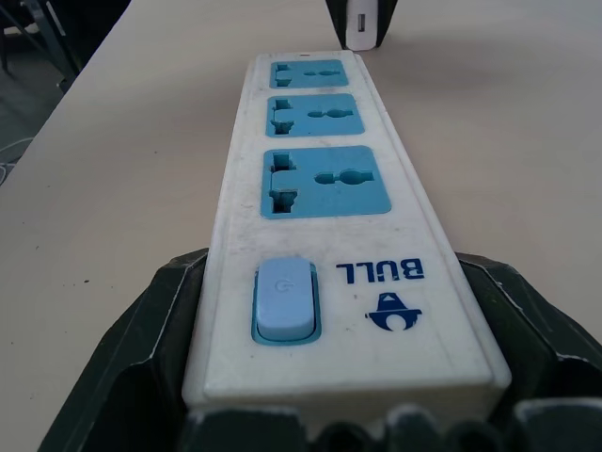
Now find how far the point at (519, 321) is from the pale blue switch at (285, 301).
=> ~42 mm.
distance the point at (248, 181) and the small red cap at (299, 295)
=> No small red cap in view.
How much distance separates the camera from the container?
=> No container in this image.
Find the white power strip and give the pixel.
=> (342, 282)
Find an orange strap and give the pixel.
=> Not visible.
